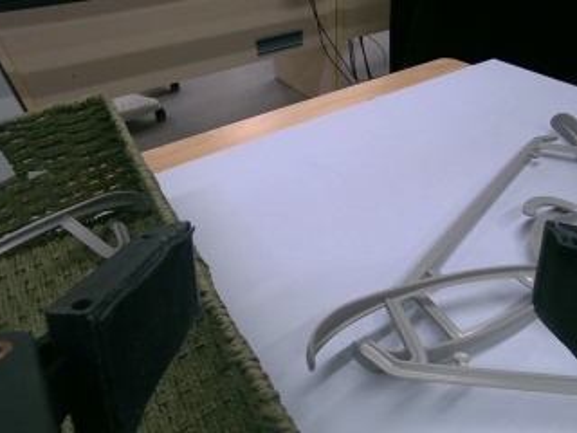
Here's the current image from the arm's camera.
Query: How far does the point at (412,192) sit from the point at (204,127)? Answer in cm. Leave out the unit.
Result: 153.6
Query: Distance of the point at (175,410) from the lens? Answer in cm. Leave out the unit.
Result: 24.0
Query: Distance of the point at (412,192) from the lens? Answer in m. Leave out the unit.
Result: 0.388
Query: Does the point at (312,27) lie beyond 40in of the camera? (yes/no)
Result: yes
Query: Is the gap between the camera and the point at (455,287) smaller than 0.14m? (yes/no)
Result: no
